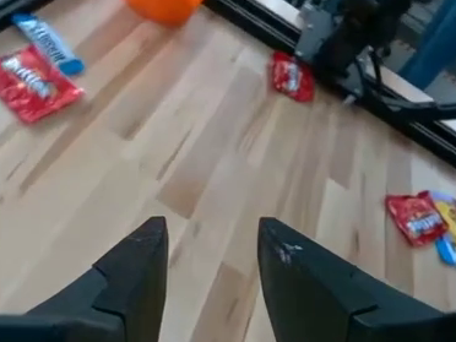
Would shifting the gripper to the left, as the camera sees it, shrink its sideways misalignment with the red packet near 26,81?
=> yes
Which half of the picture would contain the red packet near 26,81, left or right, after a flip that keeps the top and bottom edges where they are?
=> right
